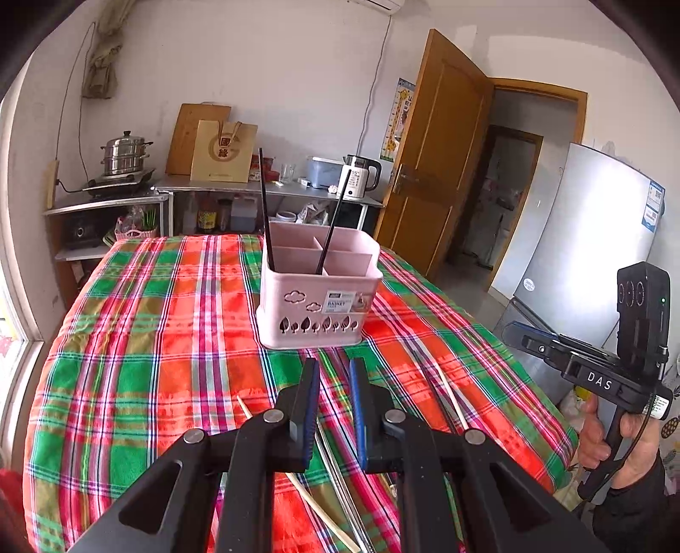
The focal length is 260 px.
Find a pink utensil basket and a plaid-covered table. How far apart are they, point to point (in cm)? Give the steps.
Pink utensil basket: at (319, 298), depth ≈ 31.6 cm
Plaid-covered table: at (149, 340), depth ≈ 27.1 cm
Difference in the image plane ≈ 22.8 cm
Depth difference = 31.6 - 27.1 = 4.5 cm
Straight-line distance = √(difference in the image plane² + depth difference²) = √(22.8² + 4.5²) = 23.2 cm
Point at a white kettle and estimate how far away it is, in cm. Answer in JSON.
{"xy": [359, 179], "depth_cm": 126.7}
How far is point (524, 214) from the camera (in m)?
2.226
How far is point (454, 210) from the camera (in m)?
1.797
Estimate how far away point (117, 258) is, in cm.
39.7
